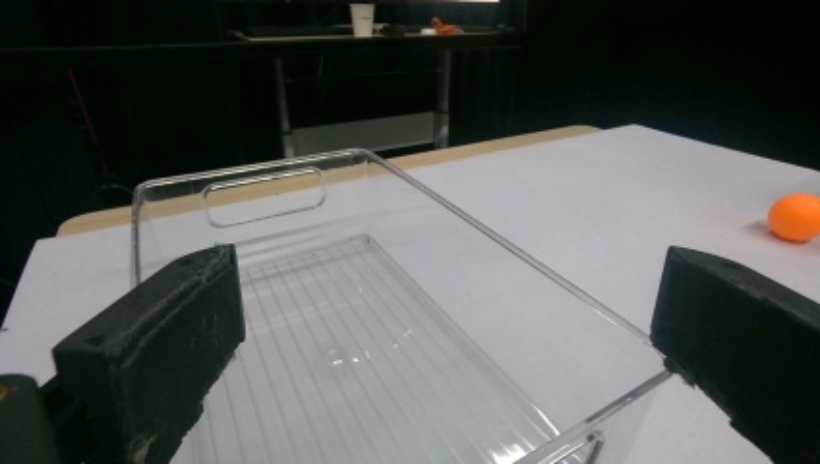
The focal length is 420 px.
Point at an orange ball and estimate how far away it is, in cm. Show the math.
Location: (795, 209)
Edge pixels: (793, 194), (793, 240)
Size in the image = 240 - 194 = 46 px
True size: about 3.9 cm
Distance = focal length * true size / size in the image = 420 * 3.9 / 46 = 35.6 cm
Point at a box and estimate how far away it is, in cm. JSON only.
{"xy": [428, 352], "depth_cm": 24.4}
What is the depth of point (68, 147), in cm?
102.2
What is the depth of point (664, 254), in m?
0.347
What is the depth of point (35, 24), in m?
0.916
